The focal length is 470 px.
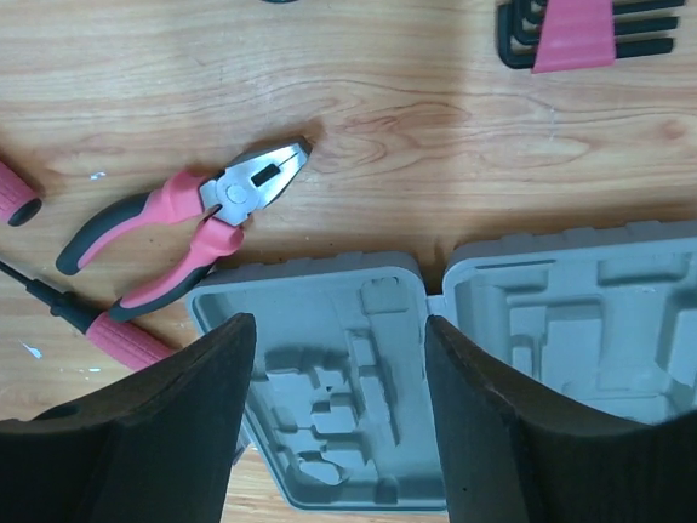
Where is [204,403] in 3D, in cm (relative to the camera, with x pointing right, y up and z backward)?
(-3.1, -3.1, -10.3)

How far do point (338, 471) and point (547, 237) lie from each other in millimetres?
216

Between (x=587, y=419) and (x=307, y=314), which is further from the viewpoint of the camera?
(x=307, y=314)

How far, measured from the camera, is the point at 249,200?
212mm

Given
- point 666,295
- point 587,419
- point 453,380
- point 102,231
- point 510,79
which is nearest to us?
point 587,419

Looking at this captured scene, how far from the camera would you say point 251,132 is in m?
0.21

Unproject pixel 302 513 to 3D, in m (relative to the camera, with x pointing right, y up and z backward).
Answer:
(-0.038, -0.209, -0.388)

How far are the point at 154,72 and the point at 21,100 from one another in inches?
2.78

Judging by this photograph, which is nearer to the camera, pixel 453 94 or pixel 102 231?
pixel 453 94

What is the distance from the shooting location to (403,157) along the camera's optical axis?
20.8cm

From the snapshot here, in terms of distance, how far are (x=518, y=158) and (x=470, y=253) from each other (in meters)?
0.05

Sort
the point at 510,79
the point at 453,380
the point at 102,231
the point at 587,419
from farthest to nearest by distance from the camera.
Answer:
the point at 102,231
the point at 510,79
the point at 453,380
the point at 587,419

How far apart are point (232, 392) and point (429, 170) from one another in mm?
132

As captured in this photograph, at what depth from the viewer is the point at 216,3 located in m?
0.18

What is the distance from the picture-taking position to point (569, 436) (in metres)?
0.05

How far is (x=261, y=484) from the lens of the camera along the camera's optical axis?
1.220 feet

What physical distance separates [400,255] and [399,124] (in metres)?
0.06

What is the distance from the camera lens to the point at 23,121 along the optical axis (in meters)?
0.23

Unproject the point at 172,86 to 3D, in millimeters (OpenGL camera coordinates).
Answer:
(-76, 76, -206)

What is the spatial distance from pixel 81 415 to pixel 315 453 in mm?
269

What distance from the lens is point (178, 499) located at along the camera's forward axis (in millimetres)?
89

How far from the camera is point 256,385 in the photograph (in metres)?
0.29

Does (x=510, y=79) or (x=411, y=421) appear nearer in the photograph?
(x=510, y=79)
